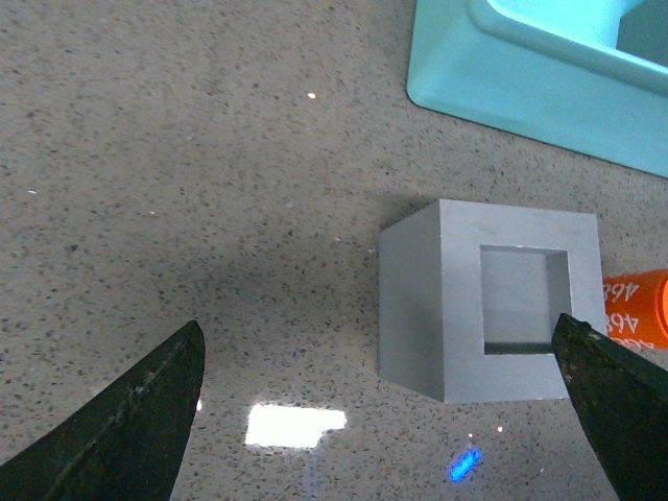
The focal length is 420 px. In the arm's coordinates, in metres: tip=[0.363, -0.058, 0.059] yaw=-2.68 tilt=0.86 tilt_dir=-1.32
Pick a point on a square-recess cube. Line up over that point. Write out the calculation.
Square-recess cube: pixel (439, 312)
Going straight down, the gripper lands at: (282, 365)
Gap right in the picture ≈ 0.056 m
Gap up in the picture ≈ 0.020 m
Picture right, in the arm's axes = (cos(yaw), sin(yaw)) = (cos(-2.68), sin(-2.68)) = (-0.895, -0.445)
Picture up, in the arm's axes = (-sin(yaw), cos(yaw)) = (0.445, -0.895)
Move = gap right × picture right + gap up × picture up = 0.056 × (-0.895, -0.445) + 0.020 × (0.445, -0.895) = (-0.041, -0.043) m
New position = tip + move = (0.363, -0.058) + (-0.041, -0.043) = (0.322, -0.101) m
Length of the move = √((-0.041)² + (-0.043)²) = 0.059 m
Lined up before moving (within 0.02 m)? 0.059 ≥ 0.02, so no
